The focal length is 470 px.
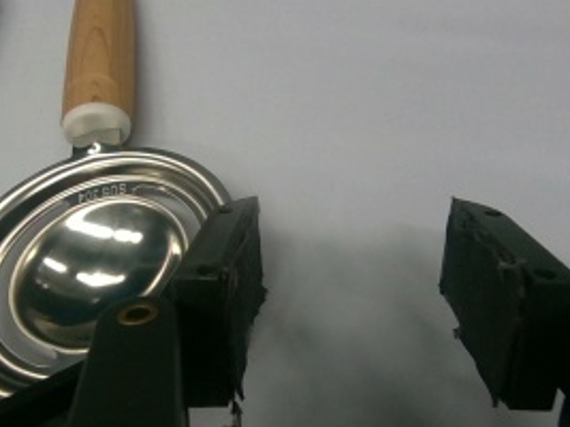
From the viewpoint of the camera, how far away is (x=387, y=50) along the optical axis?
181 mm

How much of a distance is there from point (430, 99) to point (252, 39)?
7.6cm

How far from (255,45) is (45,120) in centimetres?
8.3

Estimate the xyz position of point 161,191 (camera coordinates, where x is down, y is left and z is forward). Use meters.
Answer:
(-0.006, 0.035, 0.134)

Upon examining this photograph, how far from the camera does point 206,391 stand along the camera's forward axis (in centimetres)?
7.5

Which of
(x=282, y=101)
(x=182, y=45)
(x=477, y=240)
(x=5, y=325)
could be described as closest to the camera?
(x=477, y=240)

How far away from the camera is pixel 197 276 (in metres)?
0.07

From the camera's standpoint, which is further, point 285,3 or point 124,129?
point 285,3

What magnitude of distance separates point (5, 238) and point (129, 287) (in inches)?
2.03

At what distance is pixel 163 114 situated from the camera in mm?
167

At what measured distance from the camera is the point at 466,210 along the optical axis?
91mm

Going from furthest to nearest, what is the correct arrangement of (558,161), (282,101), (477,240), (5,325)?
(282,101)
(558,161)
(5,325)
(477,240)

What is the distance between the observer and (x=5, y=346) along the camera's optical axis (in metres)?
0.11

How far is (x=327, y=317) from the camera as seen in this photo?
0.12 m

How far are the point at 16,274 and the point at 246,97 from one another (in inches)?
3.67

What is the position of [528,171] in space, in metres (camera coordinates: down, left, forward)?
(-0.013, -0.077, 0.143)

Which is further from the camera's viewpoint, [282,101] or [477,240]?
[282,101]

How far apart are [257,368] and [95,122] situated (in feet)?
0.28

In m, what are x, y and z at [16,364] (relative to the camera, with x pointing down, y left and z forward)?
(0.031, 0.055, 0.098)

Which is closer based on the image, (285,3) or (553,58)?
(553,58)

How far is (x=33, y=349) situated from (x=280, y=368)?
0.06 m

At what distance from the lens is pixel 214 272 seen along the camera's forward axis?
7.3cm

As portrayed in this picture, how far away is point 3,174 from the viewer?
15.5 cm
